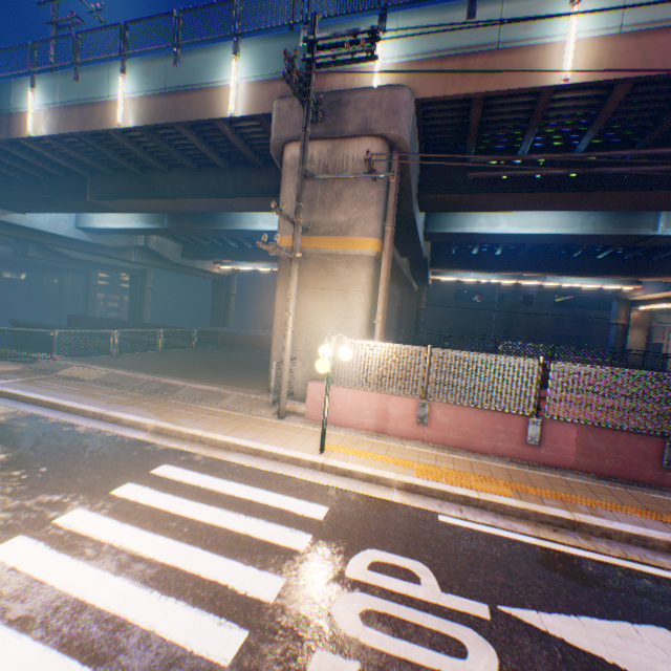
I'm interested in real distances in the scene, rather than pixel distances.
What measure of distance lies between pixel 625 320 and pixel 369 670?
42.1 metres

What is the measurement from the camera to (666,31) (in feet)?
26.6

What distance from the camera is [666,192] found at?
1103cm

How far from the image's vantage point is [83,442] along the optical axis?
672cm

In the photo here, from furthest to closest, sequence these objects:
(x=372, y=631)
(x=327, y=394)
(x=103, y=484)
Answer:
(x=327, y=394)
(x=103, y=484)
(x=372, y=631)

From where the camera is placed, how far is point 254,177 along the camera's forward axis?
1530 cm

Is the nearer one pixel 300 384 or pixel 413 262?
pixel 300 384

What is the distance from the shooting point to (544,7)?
8.80 metres

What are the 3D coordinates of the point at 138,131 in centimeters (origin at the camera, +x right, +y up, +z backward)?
(-775, 804, -1323)

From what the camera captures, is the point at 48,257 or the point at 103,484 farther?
the point at 48,257

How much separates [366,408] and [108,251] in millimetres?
31851

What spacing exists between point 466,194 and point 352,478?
37.1 ft

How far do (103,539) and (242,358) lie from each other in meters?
13.8

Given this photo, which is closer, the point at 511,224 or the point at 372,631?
the point at 372,631

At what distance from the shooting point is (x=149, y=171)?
17.0 metres

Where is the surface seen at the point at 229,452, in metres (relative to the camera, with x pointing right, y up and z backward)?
(-2.18, -2.39, -6.86)

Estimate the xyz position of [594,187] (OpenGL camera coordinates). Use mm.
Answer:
(8882, 5078, -11484)

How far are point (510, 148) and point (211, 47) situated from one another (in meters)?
11.2

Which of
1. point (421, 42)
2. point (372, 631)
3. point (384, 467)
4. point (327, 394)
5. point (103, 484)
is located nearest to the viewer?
point (372, 631)

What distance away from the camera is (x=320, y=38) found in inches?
314

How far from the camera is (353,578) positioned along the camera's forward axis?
3.86 metres

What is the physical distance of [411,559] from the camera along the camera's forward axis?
425 centimetres

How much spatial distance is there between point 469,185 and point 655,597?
40.7 feet
